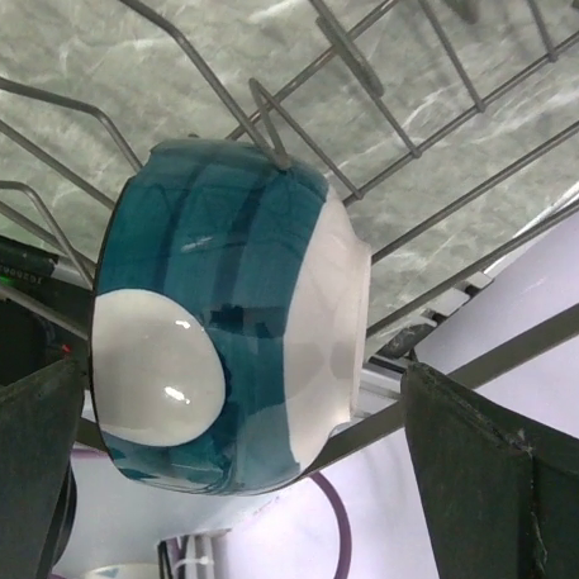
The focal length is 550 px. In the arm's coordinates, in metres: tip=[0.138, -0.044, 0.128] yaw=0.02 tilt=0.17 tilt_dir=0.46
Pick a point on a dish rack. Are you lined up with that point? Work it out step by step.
Dish rack: pixel (257, 123)
Spot straight below the gripper: (240, 370)
Error right in the picture ~ 0.022 m
Error up in the picture ~ 0.008 m
Picture right, in the arm's axes = (cos(yaw), sin(yaw)) = (cos(0.02), sin(0.02)) = (1.000, 0.020)
Picture up, in the arm's axes = (-sin(yaw), cos(yaw)) = (-0.020, 1.000)
Move = error right * picture right + error up * picture up = 0.022 * (1.000, 0.020) + 0.008 * (-0.020, 1.000) = (0.022, 0.008) m
Goal = tip + move = (0.138, -0.044) + (0.022, 0.008) = (0.160, -0.036) m
Distance to move = sqrt(0.022**2 + 0.008**2) = 0.023 m
Lined up (within 0.02 m)? 0.023 >= 0.02, so no
